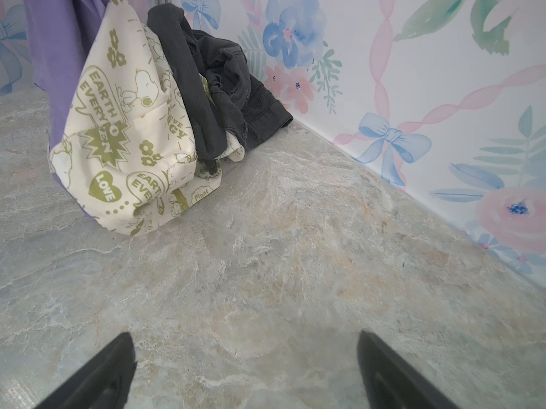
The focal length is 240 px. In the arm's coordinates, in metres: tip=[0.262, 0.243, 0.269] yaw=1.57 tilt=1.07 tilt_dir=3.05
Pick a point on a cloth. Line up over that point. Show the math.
Cloth: pixel (125, 163)
Spot straight below the gripper: (210, 370)
Gap right in the image ≈ -0.122 m
Gap up in the image ≈ 0.188 m
Image right, in the arm's axes = (cos(yaw), sin(yaw)) = (cos(1.57), sin(1.57)) = (0.001, 1.000)
Image up, in the arm's axes = (-sin(yaw), cos(yaw)) = (-1.000, 0.001)
Move = gap right · image right + gap up · image up = -0.122 · (0.001, 1.000) + 0.188 · (-1.000, 0.001) = (-0.188, -0.122) m
Goal = tip + move = (0.262, 0.243) + (-0.188, -0.122) = (0.074, 0.121) m
Length of the move = √((-0.188)² + (-0.122)²) = 0.224 m
Already lined up (within 0.02 m)? 0.224 ≥ 0.02, so no
